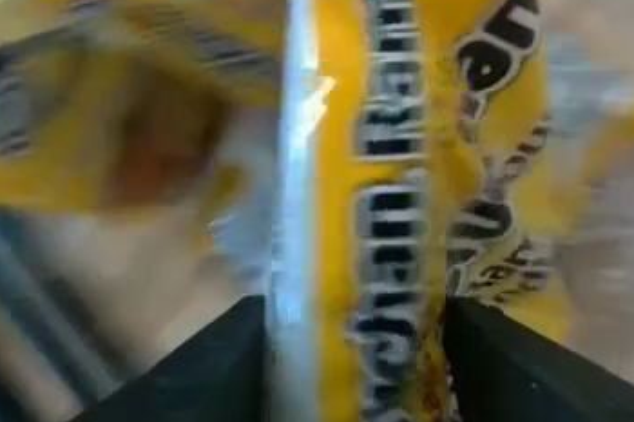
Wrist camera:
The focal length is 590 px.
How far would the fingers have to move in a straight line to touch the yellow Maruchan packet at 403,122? About 0.042 m.
